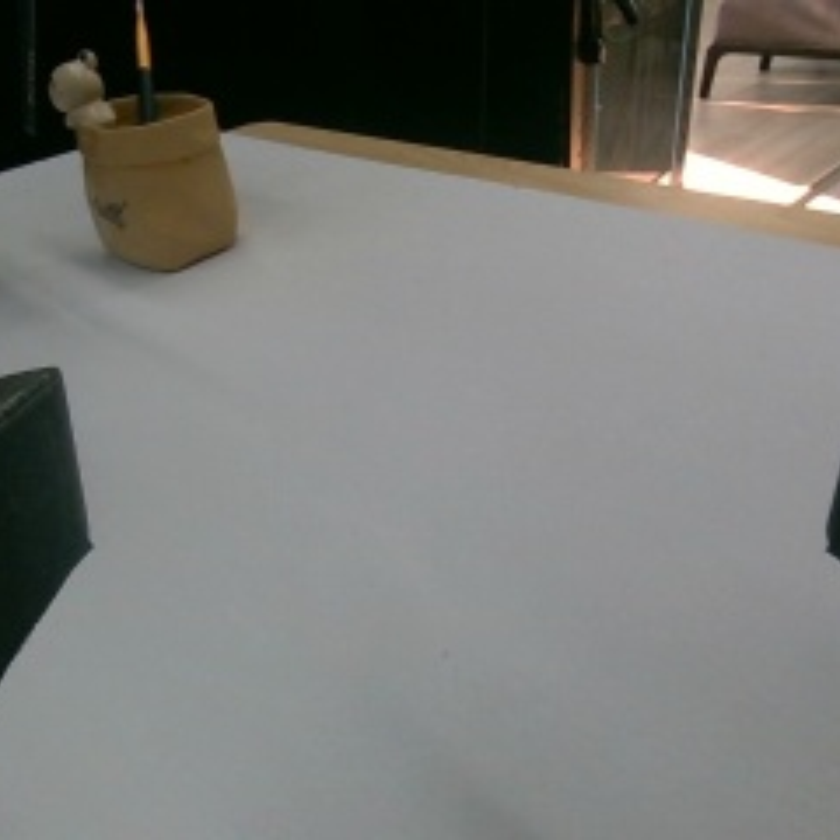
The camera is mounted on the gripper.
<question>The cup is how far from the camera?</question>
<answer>It's roughly 384 millimeters from the lens.</answer>
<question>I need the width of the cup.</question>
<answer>About 73 millimeters across.</answer>
